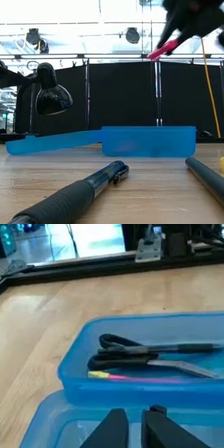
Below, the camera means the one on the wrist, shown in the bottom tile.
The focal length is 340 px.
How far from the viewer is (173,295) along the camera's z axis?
1.851 feet

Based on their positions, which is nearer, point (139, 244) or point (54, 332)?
point (54, 332)

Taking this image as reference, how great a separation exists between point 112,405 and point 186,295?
0.999 feet

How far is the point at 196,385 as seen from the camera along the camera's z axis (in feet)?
0.931

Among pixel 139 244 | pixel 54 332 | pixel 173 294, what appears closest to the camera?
pixel 54 332

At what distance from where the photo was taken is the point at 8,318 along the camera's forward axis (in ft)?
1.916

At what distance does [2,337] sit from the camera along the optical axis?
51.9cm

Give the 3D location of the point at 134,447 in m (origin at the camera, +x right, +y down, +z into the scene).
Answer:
(0.019, 0.092, 0.276)

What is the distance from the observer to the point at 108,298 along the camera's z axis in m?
0.594

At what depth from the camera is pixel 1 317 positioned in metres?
0.595

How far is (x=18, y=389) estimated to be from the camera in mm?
382

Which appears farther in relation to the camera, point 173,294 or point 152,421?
point 173,294

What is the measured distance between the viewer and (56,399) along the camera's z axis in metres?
0.307

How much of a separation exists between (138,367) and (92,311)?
0.205m

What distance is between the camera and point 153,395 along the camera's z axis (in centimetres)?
29.4

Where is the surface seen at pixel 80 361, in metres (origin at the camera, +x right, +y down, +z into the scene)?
(-0.035, 0.028, 0.367)

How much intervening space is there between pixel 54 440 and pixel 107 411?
54mm

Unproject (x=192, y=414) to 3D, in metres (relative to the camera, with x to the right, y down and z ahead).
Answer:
(0.069, 0.067, 0.288)

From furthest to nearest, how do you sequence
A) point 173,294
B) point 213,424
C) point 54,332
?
point 173,294 > point 54,332 > point 213,424

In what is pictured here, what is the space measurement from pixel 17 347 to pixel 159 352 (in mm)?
209

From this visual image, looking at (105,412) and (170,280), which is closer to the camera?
(105,412)

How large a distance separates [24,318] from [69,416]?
309 mm

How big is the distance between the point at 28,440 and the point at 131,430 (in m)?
0.088
